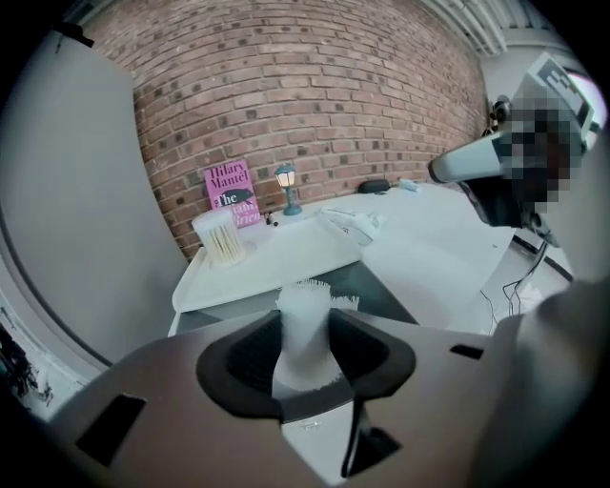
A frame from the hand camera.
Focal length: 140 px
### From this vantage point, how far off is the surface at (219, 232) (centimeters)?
about 17.3 centimeters

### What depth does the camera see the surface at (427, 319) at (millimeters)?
about 151 millimeters

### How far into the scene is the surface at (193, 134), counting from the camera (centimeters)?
about 38.0 centimeters

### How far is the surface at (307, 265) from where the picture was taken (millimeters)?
about 174 millimeters

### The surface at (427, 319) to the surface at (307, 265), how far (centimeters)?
about 19.0 centimeters

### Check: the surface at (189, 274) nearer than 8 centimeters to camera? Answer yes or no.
no

